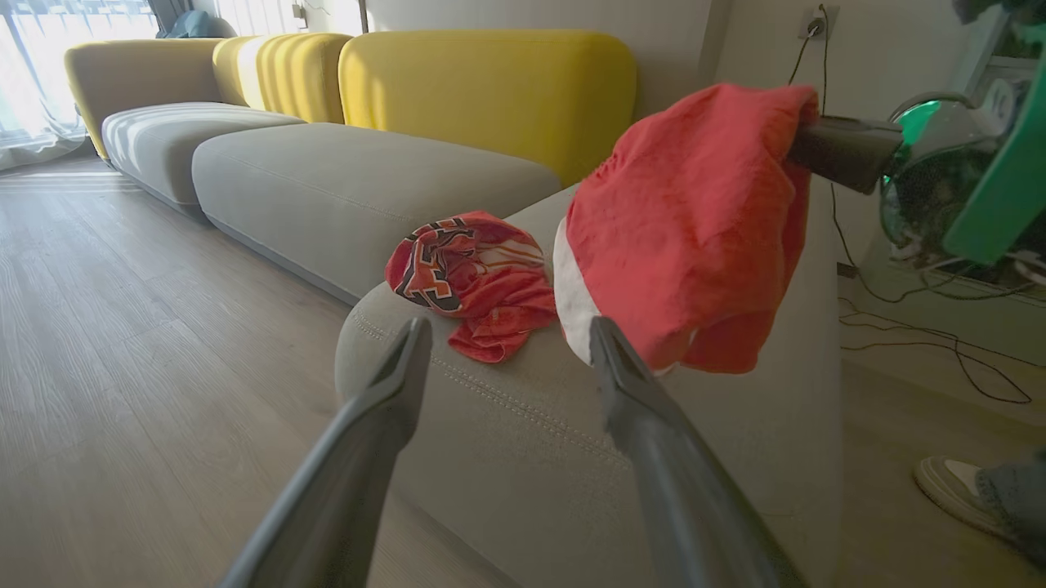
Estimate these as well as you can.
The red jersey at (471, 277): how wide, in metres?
0.165
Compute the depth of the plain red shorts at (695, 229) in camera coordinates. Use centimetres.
16.9
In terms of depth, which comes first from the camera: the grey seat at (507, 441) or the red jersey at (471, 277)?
grey seat
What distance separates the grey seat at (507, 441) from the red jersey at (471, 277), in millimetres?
173
